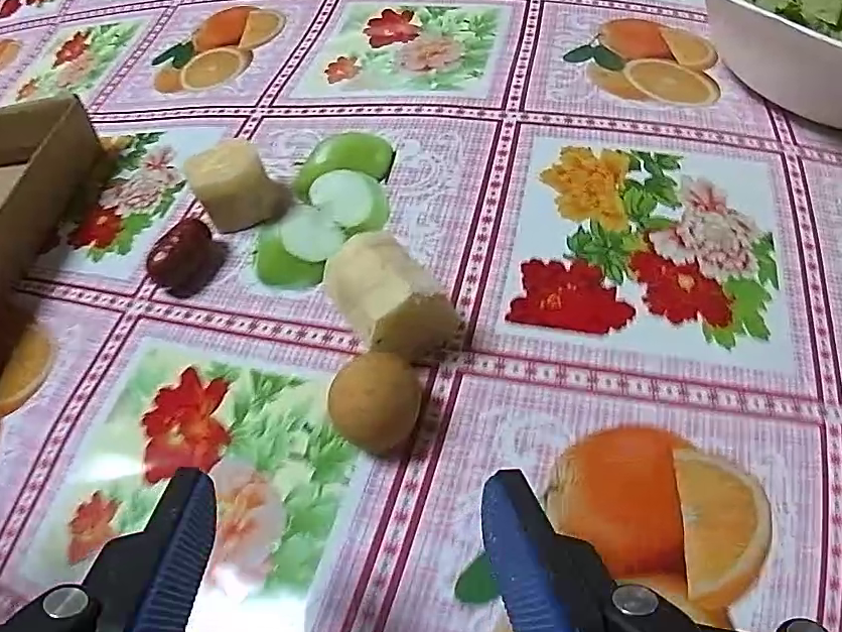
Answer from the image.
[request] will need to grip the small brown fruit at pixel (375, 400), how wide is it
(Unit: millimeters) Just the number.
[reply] 25
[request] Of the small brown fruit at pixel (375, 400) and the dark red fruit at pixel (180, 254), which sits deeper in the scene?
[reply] dark red fruit
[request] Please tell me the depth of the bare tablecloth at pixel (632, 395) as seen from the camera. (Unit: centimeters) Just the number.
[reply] 16.5
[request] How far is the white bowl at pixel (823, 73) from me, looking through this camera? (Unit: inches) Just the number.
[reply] 6.9
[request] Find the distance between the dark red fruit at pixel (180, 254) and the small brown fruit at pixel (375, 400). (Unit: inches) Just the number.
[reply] 4.1
